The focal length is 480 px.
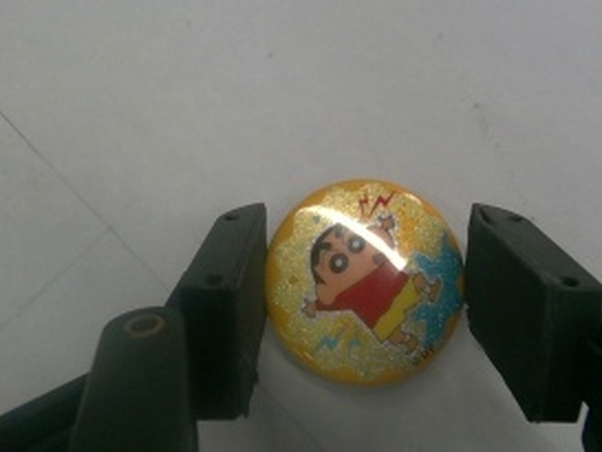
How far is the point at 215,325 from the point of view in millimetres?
72

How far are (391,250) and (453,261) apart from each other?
0.042 ft

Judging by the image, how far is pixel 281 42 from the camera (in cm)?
12.9

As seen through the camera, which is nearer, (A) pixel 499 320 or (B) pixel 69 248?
(A) pixel 499 320

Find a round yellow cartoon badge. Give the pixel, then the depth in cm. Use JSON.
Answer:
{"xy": [364, 281], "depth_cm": 8.6}

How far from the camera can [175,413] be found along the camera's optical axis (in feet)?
0.177

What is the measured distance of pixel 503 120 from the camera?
122mm

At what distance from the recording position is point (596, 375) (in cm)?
6.6

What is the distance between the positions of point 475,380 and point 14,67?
142 millimetres

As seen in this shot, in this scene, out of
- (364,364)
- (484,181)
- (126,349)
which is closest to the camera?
(126,349)

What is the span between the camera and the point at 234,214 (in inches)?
3.82

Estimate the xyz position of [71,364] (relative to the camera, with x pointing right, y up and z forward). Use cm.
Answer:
(-5.3, -3.2, 11.5)

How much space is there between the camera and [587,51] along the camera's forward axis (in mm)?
125

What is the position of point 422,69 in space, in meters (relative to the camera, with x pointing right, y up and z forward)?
(0.033, 0.042, 0.126)

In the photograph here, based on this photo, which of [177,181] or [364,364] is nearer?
[364,364]

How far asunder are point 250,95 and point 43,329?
7.6 cm

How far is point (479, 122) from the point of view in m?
0.122

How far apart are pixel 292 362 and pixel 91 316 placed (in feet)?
0.161
